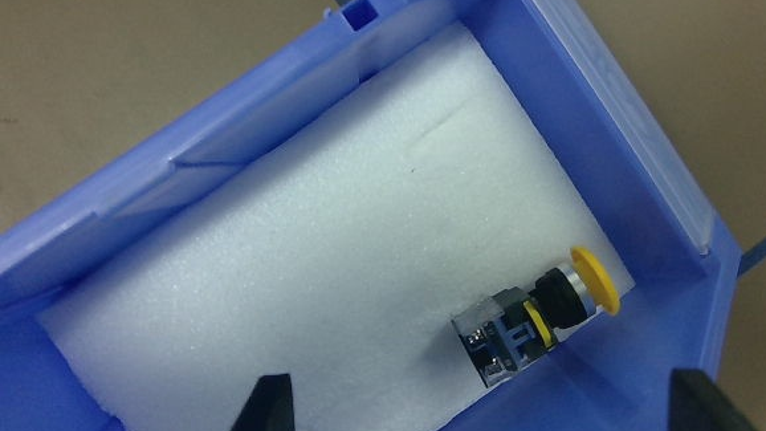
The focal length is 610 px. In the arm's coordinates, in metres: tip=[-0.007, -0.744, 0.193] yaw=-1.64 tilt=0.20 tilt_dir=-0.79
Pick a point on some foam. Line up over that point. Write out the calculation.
Foam: pixel (325, 269)
Going straight down, the gripper lands at: (414, 287)
Error right in the picture ≈ -0.046 m
Error up in the picture ≈ 0.010 m
Picture right, in the arm's axes = (cos(yaw), sin(yaw)) = (cos(-1.64), sin(-1.64)) = (-0.069, -0.998)
Picture up, in the arm's axes = (-sin(yaw), cos(yaw)) = (0.998, -0.069)
Move = error right * picture right + error up * picture up = -0.046 * (-0.069, -0.998) + 0.010 * (0.998, -0.069) = (0.013, 0.045) m
Target = tip + move = (-0.007, -0.744) + (0.013, 0.045) = (0.006, -0.699) m
Length of the move = sqrt(0.013^2 + 0.045^2) = 0.047 m
Already lined up (within 0.02 m)? 0.047 >= 0.02, so no
